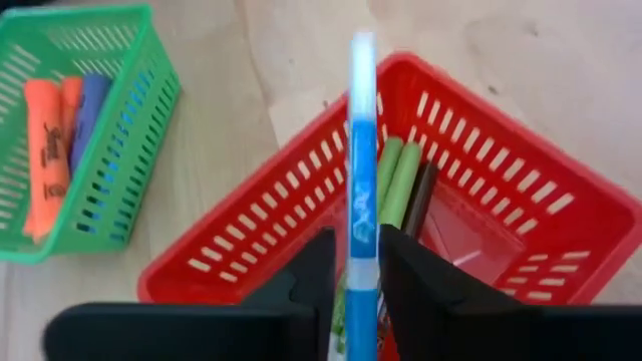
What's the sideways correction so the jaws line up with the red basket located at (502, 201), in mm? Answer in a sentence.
The lateral shift required before the jaws line up with the red basket located at (502, 201) is 69mm right.
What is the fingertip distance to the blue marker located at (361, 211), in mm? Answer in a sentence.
From the fingertips, the distance to the blue marker located at (361, 211) comes to 16mm.
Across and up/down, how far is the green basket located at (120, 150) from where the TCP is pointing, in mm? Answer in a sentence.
To line the gripper up with the green basket located at (120, 150), it should move 120mm left and 11mm up.
